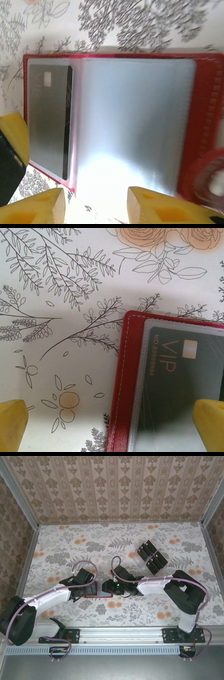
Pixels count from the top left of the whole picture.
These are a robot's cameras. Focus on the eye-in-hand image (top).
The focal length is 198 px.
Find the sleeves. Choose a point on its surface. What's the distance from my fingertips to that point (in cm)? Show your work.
Where the fingertips would meet: pixel (96, 195), depth ≈ 9.3 cm
Sleeves: pixel (132, 110), depth ≈ 11.0 cm
Forward = object depth - fingertip depth = 11.0 - 9.3 = 1.7 cm
Right of the fingertips ≈ 2.1 cm
Down from the fingertips ≈ -4.1 cm
Straight-line distance = √(forward² + right² + down²) = √(1.7² + 2.1² + (-4.1)²) = 4.9 cm
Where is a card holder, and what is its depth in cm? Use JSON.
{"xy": [206, 101], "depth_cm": 8.8}
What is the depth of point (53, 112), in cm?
15.5
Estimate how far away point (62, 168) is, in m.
0.16
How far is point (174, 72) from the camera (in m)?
0.09
